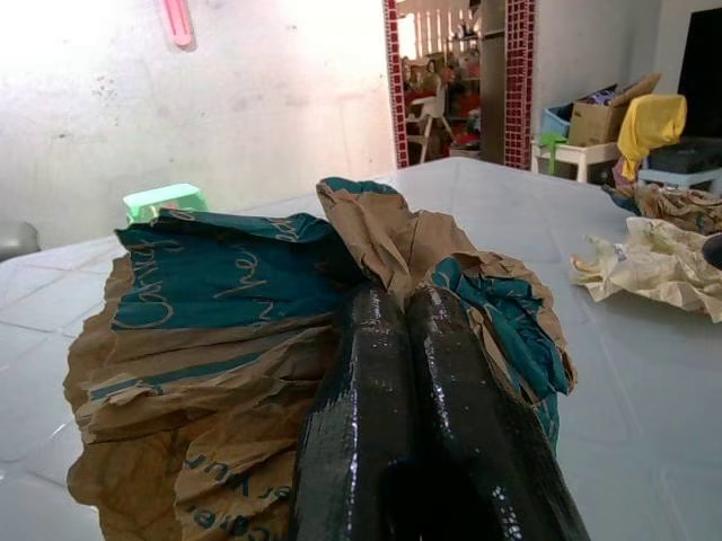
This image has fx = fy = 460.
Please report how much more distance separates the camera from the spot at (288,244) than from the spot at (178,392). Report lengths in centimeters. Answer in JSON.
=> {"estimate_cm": 2.9}
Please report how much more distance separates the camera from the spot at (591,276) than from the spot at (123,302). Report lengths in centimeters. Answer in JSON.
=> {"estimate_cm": 28.0}
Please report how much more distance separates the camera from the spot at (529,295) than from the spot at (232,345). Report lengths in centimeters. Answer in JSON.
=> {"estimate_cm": 2.1}
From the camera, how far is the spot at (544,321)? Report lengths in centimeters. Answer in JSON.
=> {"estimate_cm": 12.1}
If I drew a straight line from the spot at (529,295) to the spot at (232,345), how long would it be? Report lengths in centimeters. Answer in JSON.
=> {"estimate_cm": 7.8}
